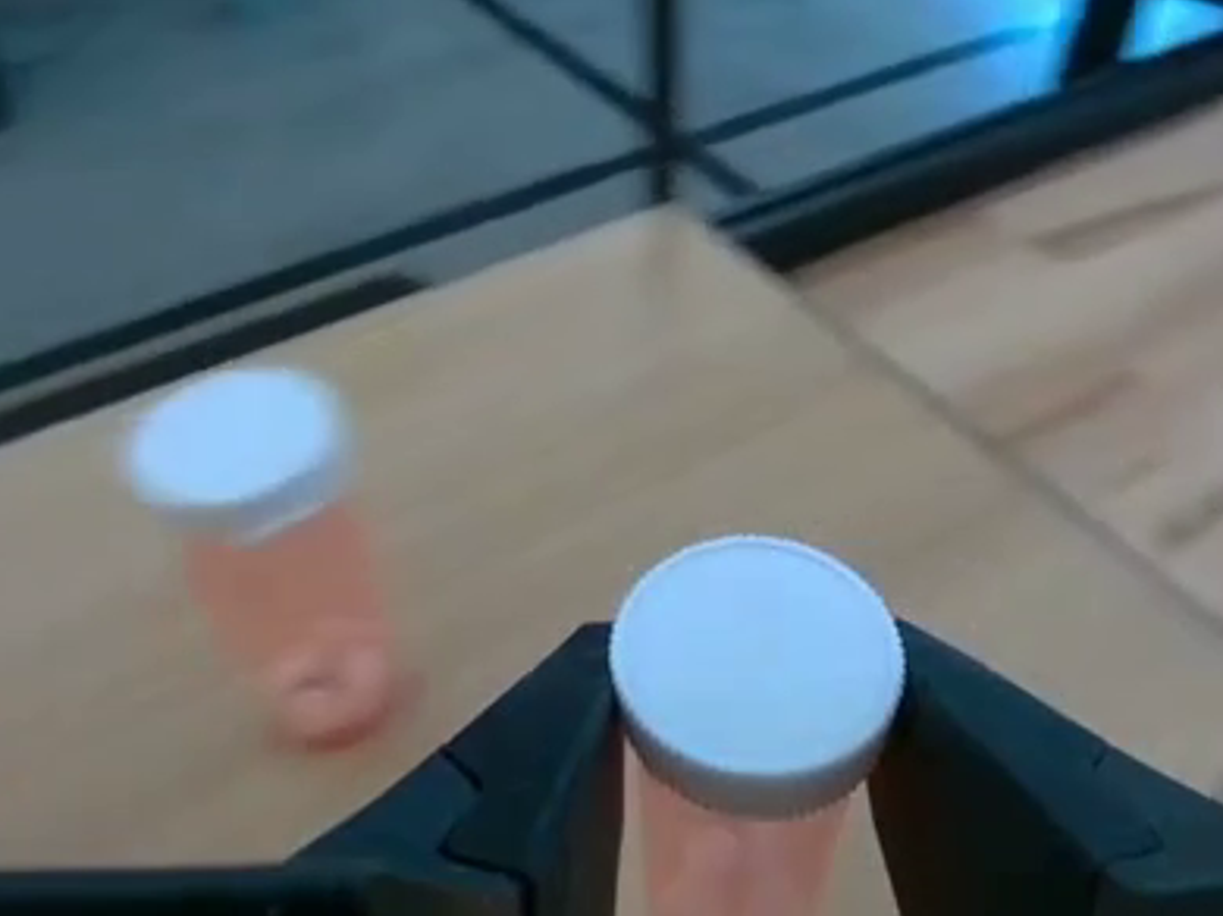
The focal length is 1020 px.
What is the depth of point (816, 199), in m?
0.339
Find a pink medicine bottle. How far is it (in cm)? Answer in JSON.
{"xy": [754, 628], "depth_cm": 9.4}
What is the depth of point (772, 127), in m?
2.151
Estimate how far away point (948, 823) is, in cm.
7.9
